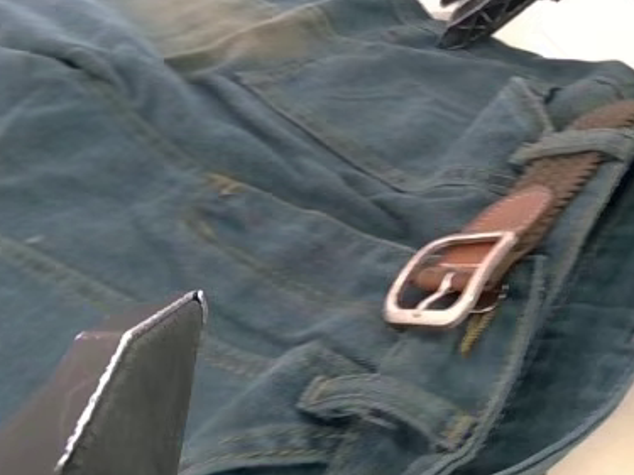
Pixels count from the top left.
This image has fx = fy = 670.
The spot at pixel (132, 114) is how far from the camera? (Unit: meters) 0.36 m
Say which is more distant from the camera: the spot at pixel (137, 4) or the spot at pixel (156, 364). The spot at pixel (137, 4)
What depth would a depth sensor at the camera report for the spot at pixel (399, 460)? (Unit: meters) 0.19 m
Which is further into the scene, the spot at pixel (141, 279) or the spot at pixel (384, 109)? The spot at pixel (384, 109)
